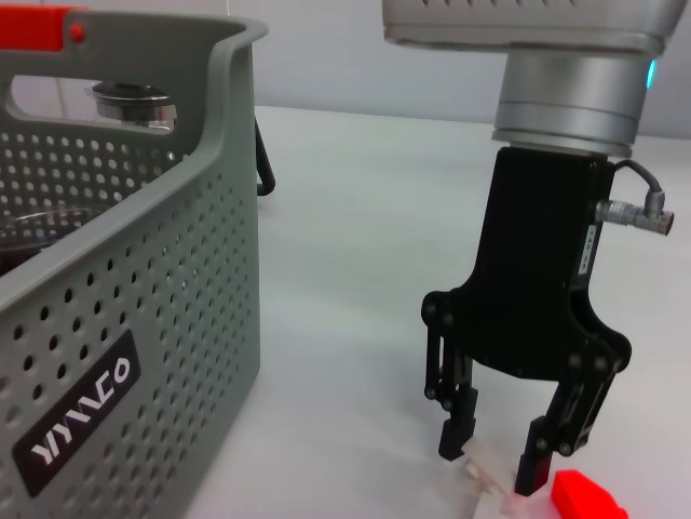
**Question:** Which is more close to camera, the red wedge @ (x=588, y=501) or the spot at (x=581, y=262)?
**Answer:** the spot at (x=581, y=262)

**Question:** State how much farther from the camera the spot at (x=267, y=231) is than the white block @ (x=486, y=482).
**Answer:** 23.4 cm

**Question:** Say the depth of the spot at (x=294, y=94).
**Answer:** 87.2 cm

**Question:** How far does the spot at (x=622, y=27) lie from the point of view of this shot?
**Answer:** 21.3 cm

**Question:** Camera-to-spot at (x=385, y=288) range?
**Answer:** 46.3 cm

**Question:** I need to know: is the spot at (x=639, y=338) nearer the camera than the spot at (x=306, y=189) is?
**Answer:** yes

